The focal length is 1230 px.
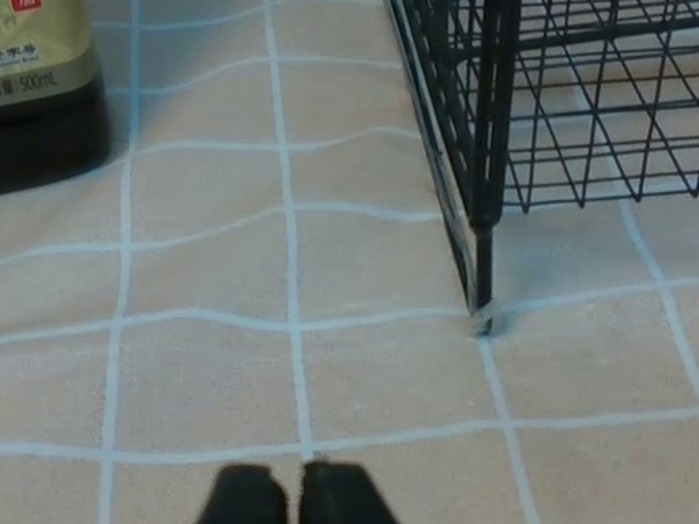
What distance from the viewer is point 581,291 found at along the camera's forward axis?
32.1cm

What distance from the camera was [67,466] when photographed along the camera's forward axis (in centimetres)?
28.3

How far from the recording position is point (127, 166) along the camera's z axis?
373mm

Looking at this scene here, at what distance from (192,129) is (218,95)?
20 mm

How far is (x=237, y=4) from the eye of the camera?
44.4 centimetres

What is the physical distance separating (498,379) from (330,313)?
0.048 metres

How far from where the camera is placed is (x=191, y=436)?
28.9cm

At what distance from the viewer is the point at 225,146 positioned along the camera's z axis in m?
0.378

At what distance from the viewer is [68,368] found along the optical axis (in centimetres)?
30.7

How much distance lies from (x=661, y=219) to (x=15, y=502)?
0.185 m

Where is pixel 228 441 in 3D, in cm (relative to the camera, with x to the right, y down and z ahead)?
(-2.8, 4.2, 28.8)

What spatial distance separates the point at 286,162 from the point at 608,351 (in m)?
0.117

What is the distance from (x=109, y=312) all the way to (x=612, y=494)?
5.37 inches

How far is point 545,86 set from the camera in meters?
0.382

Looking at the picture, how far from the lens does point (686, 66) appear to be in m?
0.392

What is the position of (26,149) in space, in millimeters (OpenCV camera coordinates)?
(-95, -33, 355)

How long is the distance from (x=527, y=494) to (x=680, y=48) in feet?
0.567

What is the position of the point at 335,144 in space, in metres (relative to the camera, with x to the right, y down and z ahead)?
(-0.004, -0.036, 0.377)
